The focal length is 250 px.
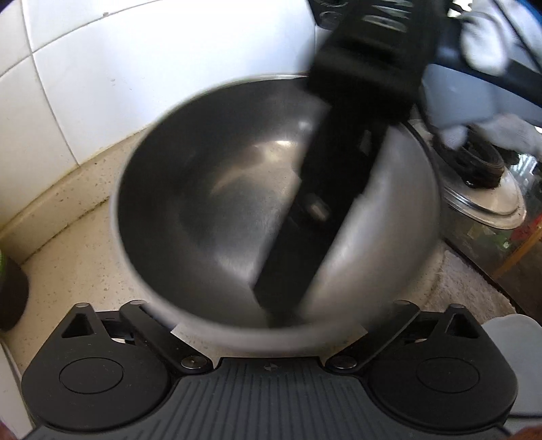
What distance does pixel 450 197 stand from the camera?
0.191 metres

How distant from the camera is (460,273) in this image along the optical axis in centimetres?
15.0

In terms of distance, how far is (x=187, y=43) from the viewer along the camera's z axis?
18.2 cm

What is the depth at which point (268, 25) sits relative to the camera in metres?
0.218

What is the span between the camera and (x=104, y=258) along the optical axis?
0.170 metres

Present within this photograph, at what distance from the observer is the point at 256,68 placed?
253mm

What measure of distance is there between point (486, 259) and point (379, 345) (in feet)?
0.558

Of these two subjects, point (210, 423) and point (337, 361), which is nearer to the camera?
point (210, 423)

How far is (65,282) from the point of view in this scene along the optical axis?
6.08 inches

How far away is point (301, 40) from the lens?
260 mm

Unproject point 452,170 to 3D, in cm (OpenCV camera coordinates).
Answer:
(19.3, -6.2, 21.1)

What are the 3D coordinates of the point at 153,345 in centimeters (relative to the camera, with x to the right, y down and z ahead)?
(-3.6, 3.6, 6.5)

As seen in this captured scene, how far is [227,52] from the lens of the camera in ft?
0.708

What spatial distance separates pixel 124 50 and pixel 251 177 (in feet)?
0.567

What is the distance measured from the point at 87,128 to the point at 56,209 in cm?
8.1

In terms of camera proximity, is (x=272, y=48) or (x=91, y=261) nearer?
(x=91, y=261)

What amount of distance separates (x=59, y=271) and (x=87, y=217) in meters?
0.062

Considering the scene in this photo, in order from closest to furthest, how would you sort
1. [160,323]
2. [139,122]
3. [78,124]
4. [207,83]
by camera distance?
1. [160,323]
2. [78,124]
3. [139,122]
4. [207,83]

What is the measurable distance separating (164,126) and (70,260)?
6.33 inches

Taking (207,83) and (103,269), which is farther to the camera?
(207,83)

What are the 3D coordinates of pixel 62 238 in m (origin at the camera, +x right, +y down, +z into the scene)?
(-0.200, 0.009, 0.183)

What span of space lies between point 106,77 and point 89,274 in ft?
0.544

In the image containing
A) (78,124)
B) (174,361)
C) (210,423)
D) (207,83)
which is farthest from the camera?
(207,83)
